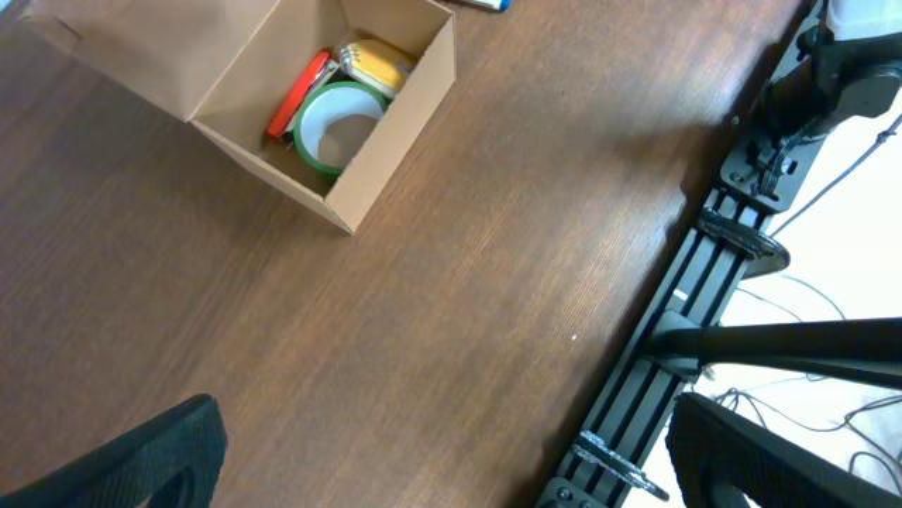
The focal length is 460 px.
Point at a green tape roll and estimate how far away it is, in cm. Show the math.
Location: (346, 99)
Endpoints: (305, 160), (361, 83)
Size in pixels = √((361 - 305)² + (160 - 83)²) = 95 px
Physical size ≈ 8.6 cm
Depth = focal length × physical size / size in pixels = 460 × 8.6 / 95 = 41.6 cm
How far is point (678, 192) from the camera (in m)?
0.447
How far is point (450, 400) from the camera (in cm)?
41.5
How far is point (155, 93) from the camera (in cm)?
36.1
